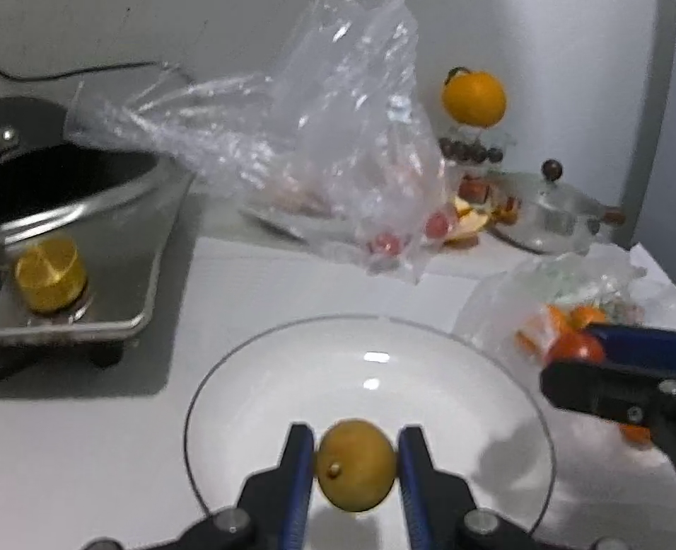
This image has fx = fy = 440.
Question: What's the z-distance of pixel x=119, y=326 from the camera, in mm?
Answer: about 194 millimeters

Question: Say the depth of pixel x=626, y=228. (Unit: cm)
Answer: about 93.7 centimeters

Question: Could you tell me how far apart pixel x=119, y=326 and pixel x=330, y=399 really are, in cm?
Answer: about 12.2 centimeters

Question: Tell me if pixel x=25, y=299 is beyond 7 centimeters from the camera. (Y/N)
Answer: Y

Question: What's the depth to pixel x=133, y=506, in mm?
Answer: about 167 millimeters

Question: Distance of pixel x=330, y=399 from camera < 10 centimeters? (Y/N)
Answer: N

